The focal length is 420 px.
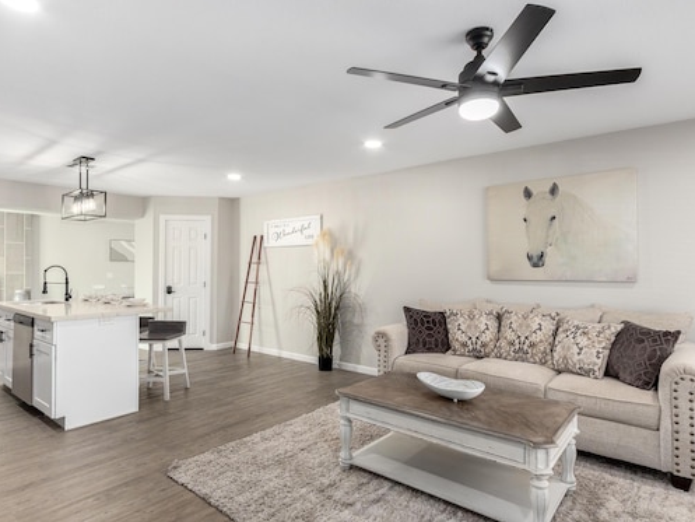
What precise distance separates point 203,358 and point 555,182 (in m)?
4.97

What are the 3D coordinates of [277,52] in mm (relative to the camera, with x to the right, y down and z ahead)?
(-365, -1090, 2195)

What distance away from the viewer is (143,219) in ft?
22.0

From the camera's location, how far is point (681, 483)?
2.44m

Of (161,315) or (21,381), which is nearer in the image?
(21,381)

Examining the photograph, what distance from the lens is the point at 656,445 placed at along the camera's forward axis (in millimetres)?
2530

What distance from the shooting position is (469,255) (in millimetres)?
4329

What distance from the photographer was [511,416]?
7.22 feet

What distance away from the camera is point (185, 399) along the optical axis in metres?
4.15

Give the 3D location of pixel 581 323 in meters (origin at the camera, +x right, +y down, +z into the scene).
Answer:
(1.83, 0.49, 3.26)

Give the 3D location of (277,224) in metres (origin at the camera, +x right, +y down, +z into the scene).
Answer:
(-1.04, -0.54, 6.24)

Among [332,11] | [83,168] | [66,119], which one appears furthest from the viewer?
[83,168]

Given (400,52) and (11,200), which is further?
(11,200)

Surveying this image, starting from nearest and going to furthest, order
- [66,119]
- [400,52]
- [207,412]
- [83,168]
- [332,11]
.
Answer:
[332,11] < [400,52] < [66,119] < [207,412] < [83,168]

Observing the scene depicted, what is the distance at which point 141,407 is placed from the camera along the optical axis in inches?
154

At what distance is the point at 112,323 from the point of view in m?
3.70

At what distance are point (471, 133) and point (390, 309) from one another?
224 centimetres

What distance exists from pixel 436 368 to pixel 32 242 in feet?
27.3

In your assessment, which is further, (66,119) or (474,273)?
(474,273)

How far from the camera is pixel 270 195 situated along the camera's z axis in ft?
20.9

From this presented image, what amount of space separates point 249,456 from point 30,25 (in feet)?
8.90

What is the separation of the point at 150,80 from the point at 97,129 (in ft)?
3.90

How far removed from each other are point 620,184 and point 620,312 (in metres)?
1.05
